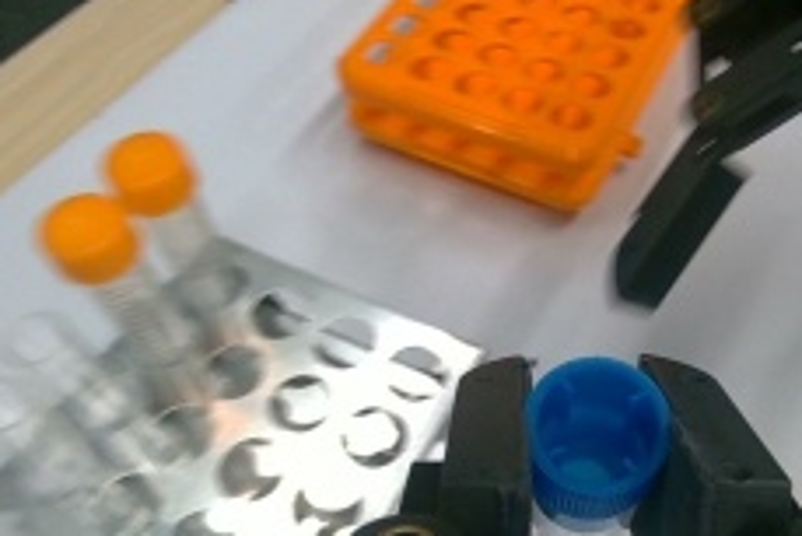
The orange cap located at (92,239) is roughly 0.7 inches across.
